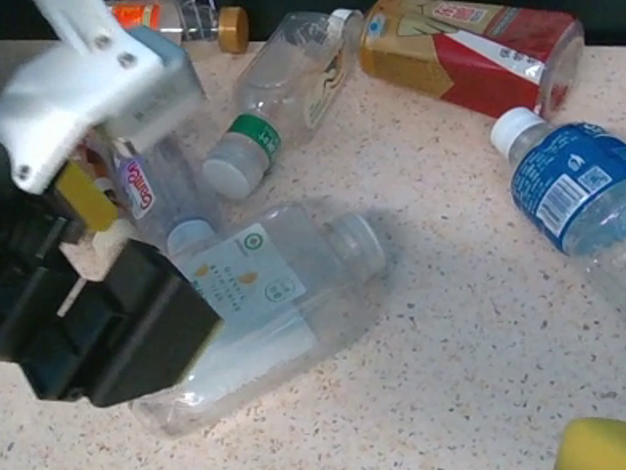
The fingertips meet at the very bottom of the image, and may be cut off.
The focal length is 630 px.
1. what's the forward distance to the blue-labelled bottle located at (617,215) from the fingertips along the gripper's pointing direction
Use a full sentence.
The forward offset of the blue-labelled bottle located at (617,215) from the gripper's fingertips along the gripper's pointing direction is 20.8 cm.
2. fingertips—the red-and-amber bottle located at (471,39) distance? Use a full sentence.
The separation between the fingertips and the red-and-amber bottle located at (471,39) measures 38.4 cm.
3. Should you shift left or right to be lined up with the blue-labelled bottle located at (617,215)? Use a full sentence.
To grasp the blue-labelled bottle located at (617,215), the jaws have to slide right.
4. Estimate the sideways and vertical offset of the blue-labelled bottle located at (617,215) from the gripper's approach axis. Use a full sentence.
The in-plane displacement from the gripper axis to the blue-labelled bottle located at (617,215) amounts to 18.6 cm to the right and 6.1 cm down.
